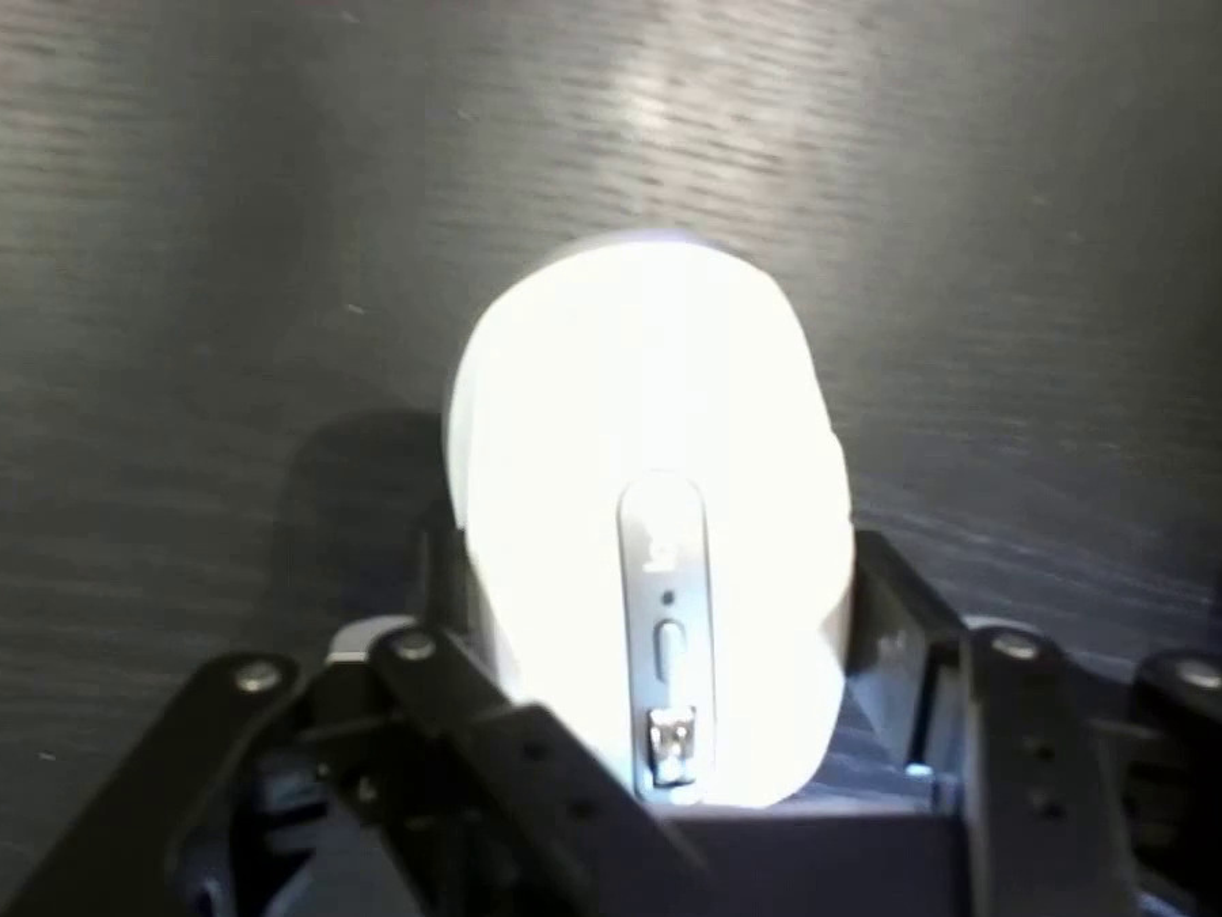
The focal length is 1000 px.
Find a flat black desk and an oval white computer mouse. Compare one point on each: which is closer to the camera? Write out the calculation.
Flat black desk: at (7, 352), depth ≈ 22.8 cm
Oval white computer mouse: at (651, 508), depth ≈ 15.6 cm
Compare the depths: 15.6 < 22.8
Closer: oval white computer mouse
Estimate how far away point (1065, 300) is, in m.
0.261
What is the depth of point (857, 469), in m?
0.257
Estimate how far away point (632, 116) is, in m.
0.242
